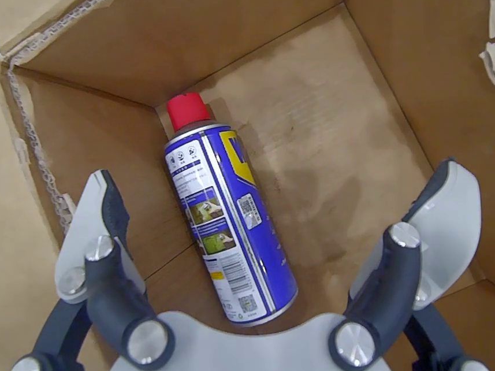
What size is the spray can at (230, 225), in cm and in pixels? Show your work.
Real size ≈ 19.5 cm
Edge pixels: (179, 95), (268, 320)
Size in pixels = sqrt((268 - 179)^2 + (320 - 95)^2) = 242 px
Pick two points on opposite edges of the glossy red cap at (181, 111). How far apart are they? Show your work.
Real size ≈ 3.2 cm
Edge pixels: (169, 116), (205, 103)
Size in pixels = sqrt((205 - 169)^2 + (116 - 103)^2) = 38 px
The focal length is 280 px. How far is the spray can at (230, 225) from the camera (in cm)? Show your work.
Depth = focal length * real size / size in pixels = 280 * 19.5 / 242 = 22.6 cm
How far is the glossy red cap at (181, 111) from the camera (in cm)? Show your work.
Depth = focal length * real size / size in pixels = 280 * 3.2 / 38 = 23.6 cm
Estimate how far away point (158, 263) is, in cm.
19.1
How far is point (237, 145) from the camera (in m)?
0.235
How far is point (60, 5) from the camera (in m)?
0.133
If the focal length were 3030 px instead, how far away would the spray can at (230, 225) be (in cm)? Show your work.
Depth = focal length * real size / size in pixels = 3030 * 19.5 / 242 = 244.2 cm
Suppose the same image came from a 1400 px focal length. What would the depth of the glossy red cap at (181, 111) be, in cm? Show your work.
Depth = focal length * real size / size in pixels = 1400 * 3.2 / 38 = 117.9 cm
